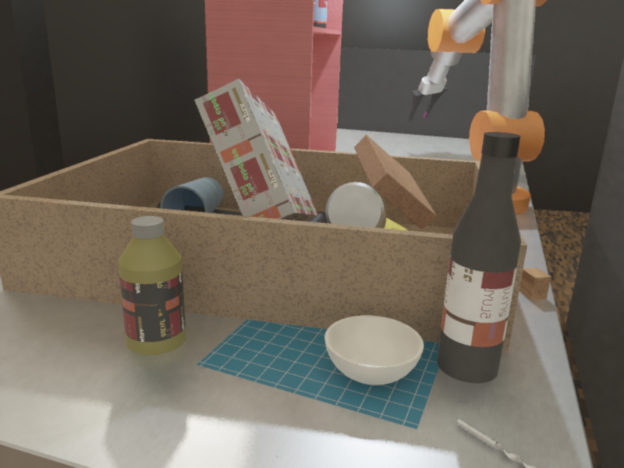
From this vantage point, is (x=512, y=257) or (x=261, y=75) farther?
(x=261, y=75)

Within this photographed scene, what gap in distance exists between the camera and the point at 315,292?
1.919 ft

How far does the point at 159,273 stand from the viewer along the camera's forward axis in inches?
20.21

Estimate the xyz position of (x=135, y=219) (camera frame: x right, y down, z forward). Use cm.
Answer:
(-17.3, -1.4, 52.5)

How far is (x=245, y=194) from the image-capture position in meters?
0.626

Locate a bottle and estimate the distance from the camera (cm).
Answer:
[482, 268], 47.1 cm

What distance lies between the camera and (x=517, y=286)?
541 millimetres

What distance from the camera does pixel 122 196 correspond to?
90.1 cm

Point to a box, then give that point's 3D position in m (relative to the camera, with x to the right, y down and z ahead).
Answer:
[394, 182], at (0.104, -0.064, 0.676)

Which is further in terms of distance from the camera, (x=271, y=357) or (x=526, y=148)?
(x=526, y=148)

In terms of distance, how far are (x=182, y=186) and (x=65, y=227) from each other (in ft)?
0.804

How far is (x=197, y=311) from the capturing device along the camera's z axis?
62.1 centimetres

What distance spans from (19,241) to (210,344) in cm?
27.4

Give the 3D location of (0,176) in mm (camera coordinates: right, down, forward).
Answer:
(-1428, -263, 2457)

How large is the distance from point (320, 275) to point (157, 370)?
0.191m

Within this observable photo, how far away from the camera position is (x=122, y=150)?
0.892m

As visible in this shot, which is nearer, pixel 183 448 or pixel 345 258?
pixel 183 448

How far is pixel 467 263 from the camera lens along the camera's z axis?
477mm

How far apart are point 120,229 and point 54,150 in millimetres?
2132
